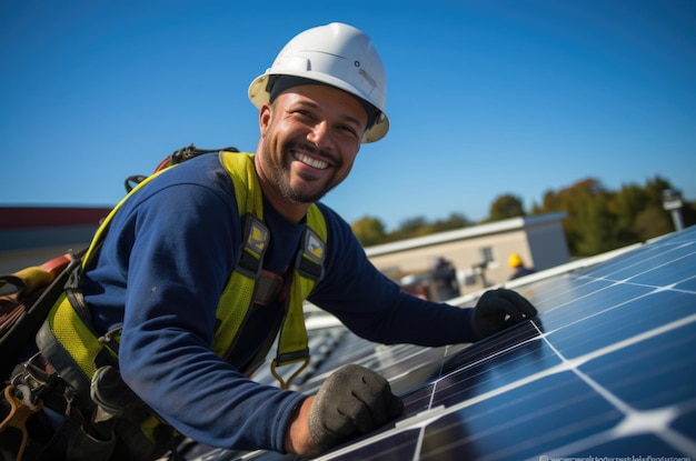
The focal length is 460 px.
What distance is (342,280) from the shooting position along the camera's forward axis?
10.4ft

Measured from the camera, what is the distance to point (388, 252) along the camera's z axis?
34.8 m

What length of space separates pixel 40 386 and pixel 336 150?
72.2 inches

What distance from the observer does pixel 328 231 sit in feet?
10.0

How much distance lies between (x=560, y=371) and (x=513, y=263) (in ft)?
40.0

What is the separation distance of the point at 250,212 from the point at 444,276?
16839mm

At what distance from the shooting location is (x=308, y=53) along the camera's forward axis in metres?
2.70

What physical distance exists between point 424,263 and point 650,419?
109 feet

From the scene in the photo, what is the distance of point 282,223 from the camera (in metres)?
2.52

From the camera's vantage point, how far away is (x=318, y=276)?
2.82 m

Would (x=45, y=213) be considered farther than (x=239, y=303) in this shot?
Yes

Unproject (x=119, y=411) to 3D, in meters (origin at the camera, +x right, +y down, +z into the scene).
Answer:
(-1.04, 0.83, 2.12)

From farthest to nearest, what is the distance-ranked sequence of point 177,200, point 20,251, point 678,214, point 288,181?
point 20,251 > point 678,214 > point 288,181 > point 177,200

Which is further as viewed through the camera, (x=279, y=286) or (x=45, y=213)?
(x=45, y=213)

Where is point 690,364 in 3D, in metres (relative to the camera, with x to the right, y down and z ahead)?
(0.63, 0.25, 0.86)

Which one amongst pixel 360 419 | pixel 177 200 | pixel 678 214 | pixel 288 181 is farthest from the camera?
pixel 678 214

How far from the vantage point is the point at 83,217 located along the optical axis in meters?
19.4

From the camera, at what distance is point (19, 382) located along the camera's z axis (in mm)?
2150

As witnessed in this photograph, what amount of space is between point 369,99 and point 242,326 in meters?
1.46

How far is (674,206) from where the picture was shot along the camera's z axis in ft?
35.5

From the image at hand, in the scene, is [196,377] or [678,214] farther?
[678,214]

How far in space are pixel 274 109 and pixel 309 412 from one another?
1.81m

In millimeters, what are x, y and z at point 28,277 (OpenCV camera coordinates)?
(-1647, 241, 2391)
